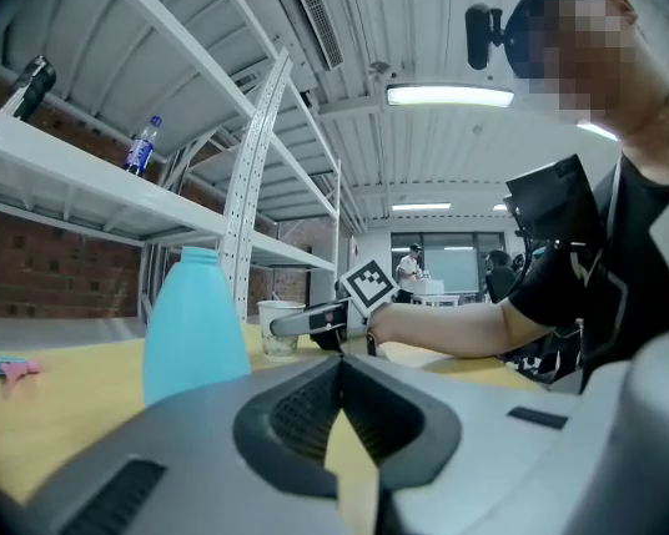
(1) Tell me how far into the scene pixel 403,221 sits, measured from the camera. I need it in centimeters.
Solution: About 460.6 centimeters
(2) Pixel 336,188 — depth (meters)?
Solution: About 1.503 meters
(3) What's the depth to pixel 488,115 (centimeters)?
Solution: About 144.9 centimeters
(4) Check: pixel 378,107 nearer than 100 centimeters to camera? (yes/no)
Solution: No
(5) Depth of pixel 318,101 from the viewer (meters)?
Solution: About 1.685 meters
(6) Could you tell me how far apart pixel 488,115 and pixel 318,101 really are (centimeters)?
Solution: About 203.2 centimeters
